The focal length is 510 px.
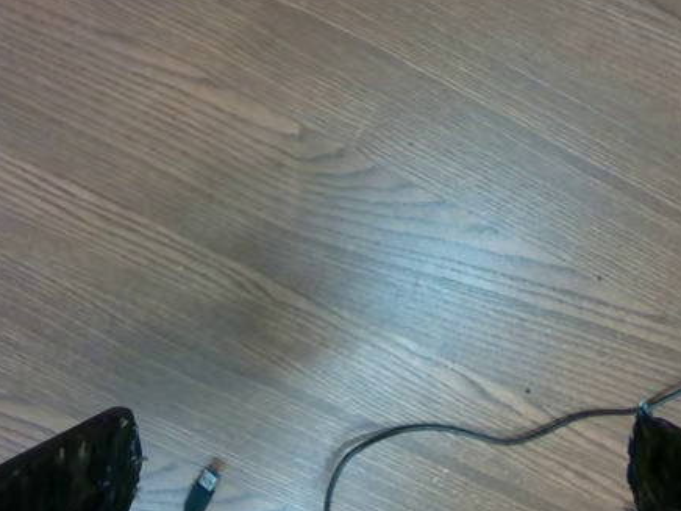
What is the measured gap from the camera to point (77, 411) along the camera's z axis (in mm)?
409

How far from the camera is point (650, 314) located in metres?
0.429

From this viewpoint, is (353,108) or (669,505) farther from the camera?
(353,108)

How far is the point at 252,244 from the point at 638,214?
339 mm

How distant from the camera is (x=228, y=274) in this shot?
416mm

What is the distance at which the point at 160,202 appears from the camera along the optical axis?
0.415 meters

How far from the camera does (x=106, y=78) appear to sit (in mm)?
417

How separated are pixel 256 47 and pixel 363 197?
5.86 inches

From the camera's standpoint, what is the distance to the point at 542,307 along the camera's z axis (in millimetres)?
425

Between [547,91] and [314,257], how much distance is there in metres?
0.250

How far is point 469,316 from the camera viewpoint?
0.423m

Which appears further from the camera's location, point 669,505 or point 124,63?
point 124,63

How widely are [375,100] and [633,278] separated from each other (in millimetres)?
277

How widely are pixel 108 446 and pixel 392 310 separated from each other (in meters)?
0.341

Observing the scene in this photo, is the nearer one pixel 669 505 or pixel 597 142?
pixel 669 505

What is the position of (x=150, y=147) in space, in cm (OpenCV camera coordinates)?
(-14.8, -8.5, 41.7)

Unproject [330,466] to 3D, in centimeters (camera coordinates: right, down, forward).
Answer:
(-0.8, 17.2, 41.5)

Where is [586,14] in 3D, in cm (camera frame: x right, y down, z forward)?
(22.1, -21.6, 43.5)

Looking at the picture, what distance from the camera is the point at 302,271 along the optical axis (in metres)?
0.418

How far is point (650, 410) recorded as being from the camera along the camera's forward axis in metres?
0.426

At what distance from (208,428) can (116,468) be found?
13.45 inches
